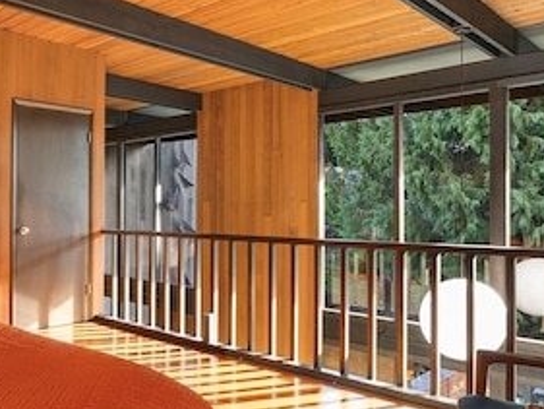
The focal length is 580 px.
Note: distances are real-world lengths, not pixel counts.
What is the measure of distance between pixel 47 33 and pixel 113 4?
1321 mm

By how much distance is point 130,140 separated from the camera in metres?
8.27

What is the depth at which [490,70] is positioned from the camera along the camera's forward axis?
16.2 feet

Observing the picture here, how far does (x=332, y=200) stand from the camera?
6254 millimetres

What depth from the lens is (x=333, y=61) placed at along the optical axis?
5.76m

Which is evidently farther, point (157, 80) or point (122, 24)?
point (157, 80)

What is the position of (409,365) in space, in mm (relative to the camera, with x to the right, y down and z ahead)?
(1385, 1628, 5950)

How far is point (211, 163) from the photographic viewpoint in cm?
717

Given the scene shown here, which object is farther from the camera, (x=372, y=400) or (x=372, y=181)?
(x=372, y=181)

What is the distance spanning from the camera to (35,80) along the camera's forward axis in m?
5.04

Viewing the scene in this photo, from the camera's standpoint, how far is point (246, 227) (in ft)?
22.5

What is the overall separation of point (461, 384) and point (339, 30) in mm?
3356

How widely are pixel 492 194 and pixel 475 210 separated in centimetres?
25

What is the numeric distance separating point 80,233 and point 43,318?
0.83 metres

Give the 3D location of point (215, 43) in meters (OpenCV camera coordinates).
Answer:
(-0.48, -1.34, 4.80)

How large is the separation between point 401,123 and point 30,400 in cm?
493

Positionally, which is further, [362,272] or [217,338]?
[362,272]

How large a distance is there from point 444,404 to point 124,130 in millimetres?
6304

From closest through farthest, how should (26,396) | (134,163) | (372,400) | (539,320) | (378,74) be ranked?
1. (26,396)
2. (372,400)
3. (539,320)
4. (378,74)
5. (134,163)

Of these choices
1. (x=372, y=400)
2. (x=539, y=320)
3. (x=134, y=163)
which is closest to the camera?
(x=372, y=400)

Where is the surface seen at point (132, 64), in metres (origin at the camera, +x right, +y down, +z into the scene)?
(-1.43, -1.43, 5.85)

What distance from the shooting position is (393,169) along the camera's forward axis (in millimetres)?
5848

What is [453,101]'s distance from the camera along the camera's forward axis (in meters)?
5.39
